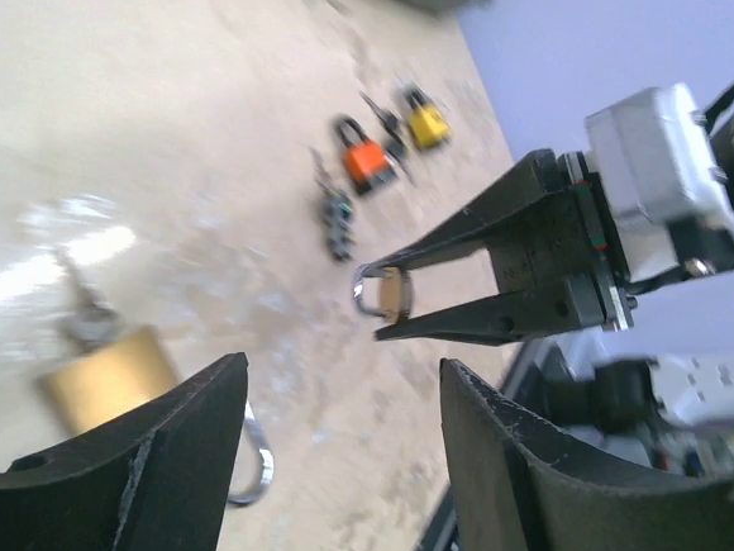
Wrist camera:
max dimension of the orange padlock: 2.9 in
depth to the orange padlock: 17.0 in
